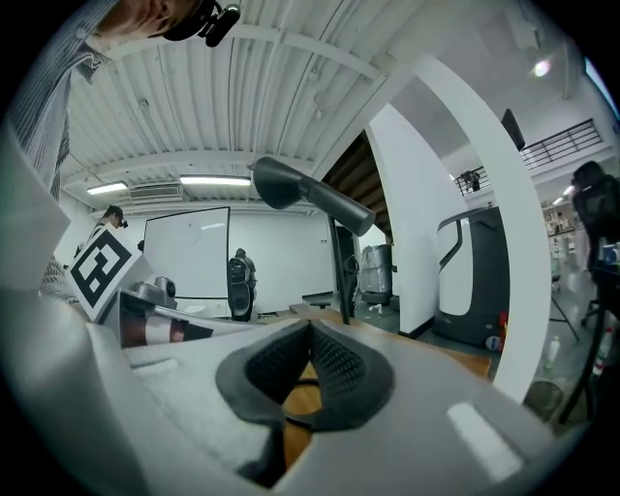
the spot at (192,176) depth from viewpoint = 1.86 m
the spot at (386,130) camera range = 1.56 m
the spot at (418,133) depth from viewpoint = 2.19 m
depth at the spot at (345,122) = 1.49 m
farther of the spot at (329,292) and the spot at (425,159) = The spot at (329,292)
